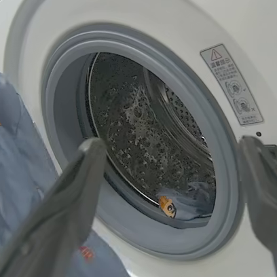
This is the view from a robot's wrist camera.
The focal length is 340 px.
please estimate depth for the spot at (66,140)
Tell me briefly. 22.0 in or so.
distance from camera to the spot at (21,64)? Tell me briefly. 20.4 in.
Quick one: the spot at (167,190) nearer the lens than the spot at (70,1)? no
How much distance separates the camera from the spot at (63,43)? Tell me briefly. Somewhere near 17.0 in.
